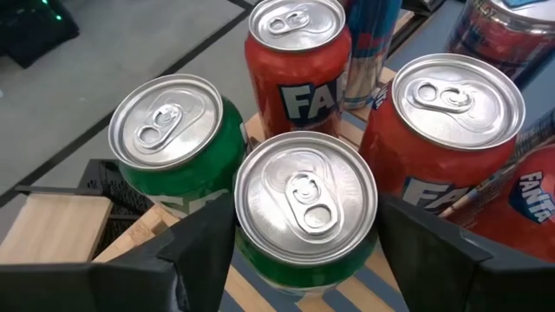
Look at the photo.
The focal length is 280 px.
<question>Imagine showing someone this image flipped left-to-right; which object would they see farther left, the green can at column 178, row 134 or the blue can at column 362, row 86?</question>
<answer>the blue can</answer>
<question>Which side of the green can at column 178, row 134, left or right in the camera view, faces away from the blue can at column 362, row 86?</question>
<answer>left</answer>
